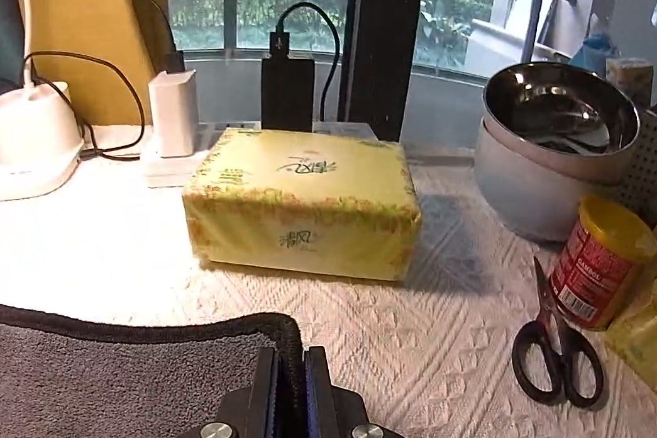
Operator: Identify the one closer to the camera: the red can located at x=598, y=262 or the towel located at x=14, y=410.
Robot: The towel sits closer.
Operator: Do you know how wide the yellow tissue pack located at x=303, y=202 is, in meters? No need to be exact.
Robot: 0.12 meters
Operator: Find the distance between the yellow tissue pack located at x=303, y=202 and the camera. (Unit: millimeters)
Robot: It's about 184 millimeters away.
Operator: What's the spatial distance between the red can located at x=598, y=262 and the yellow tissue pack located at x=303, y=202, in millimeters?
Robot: About 165 millimeters apart.
